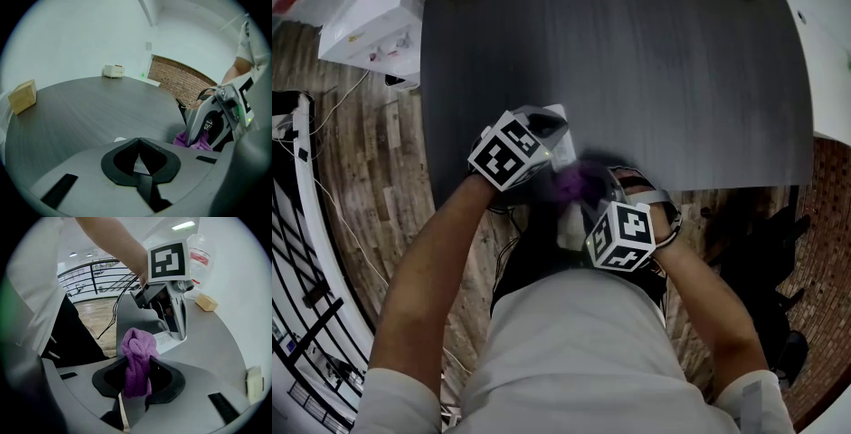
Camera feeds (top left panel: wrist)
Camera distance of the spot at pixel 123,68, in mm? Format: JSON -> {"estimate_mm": 666}
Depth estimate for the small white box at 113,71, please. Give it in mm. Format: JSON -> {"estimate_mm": 564}
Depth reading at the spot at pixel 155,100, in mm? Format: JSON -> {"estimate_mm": 363}
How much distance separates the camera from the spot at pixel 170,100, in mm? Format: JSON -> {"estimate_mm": 462}
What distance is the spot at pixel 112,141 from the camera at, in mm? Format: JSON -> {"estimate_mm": 117}
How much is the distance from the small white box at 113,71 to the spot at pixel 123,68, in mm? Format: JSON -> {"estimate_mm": 154}
